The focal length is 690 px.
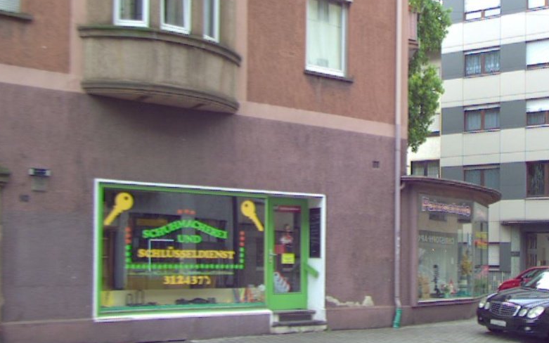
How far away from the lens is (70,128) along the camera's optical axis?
11.5 metres

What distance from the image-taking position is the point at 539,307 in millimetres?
13074

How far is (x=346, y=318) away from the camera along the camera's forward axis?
551 inches

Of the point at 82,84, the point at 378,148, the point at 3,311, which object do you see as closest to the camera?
the point at 3,311

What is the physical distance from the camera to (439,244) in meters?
17.3

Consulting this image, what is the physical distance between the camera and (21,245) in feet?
36.0

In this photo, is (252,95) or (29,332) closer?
(29,332)

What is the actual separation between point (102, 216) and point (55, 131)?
149cm

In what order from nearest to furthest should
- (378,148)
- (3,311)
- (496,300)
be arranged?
1. (3,311)
2. (496,300)
3. (378,148)

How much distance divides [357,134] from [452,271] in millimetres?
6521

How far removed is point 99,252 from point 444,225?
9537mm

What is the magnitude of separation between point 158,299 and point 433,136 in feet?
109

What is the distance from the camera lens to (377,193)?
14.7 metres

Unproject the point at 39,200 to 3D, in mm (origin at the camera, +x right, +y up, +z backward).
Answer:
(-3690, -462, -11178)

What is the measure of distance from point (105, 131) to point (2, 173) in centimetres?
178

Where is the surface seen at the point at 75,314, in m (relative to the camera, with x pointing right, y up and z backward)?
(-3.20, -2.22, -11.22)

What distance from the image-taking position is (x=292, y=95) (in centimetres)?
1382

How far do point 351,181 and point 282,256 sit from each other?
209 cm

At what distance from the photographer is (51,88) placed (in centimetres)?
1145

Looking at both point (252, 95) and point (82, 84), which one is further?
point (252, 95)

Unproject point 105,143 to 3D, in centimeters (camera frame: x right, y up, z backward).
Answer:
(-278, 43, -1178)

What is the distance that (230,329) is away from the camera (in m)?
12.6

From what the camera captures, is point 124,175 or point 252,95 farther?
point 252,95
